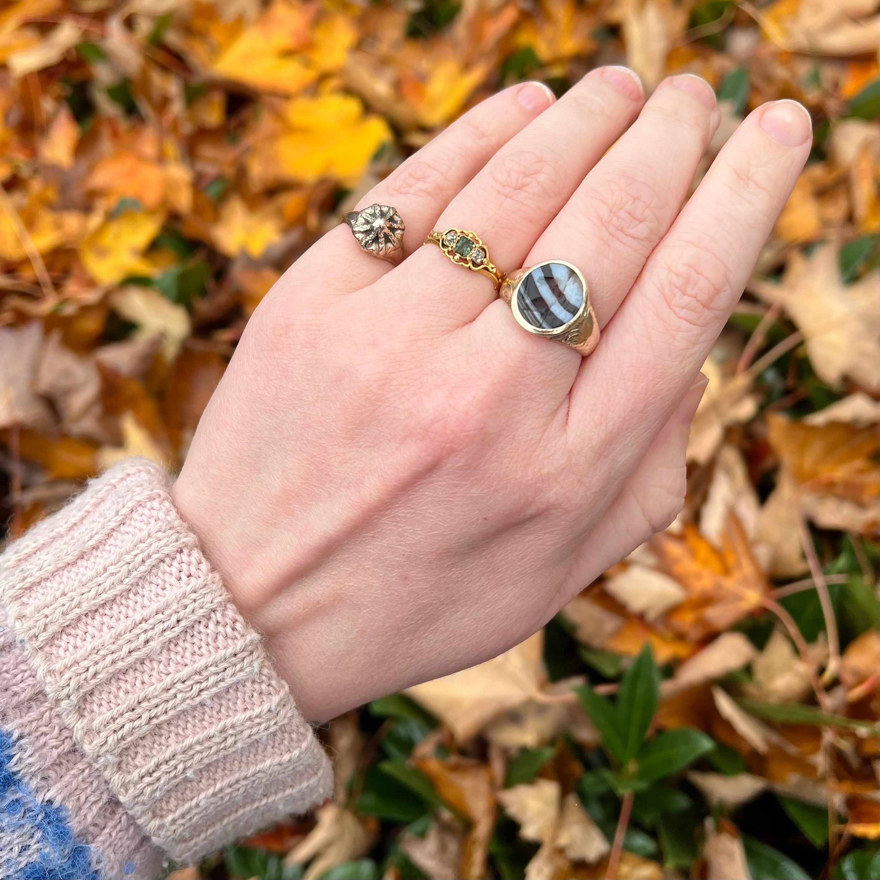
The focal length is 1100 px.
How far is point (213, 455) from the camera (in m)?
0.26
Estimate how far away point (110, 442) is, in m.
0.32
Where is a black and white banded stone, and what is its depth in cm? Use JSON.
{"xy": [550, 296], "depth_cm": 23.5}
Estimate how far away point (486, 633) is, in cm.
24.9
